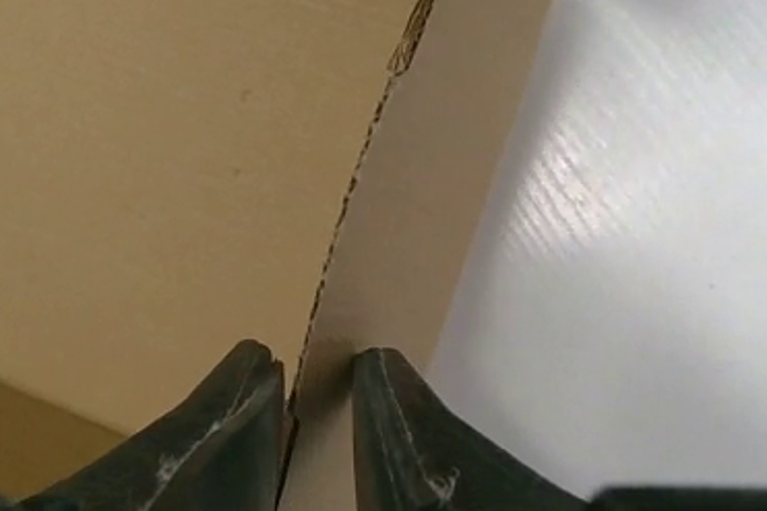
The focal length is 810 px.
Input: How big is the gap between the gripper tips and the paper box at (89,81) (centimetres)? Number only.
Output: 15.7
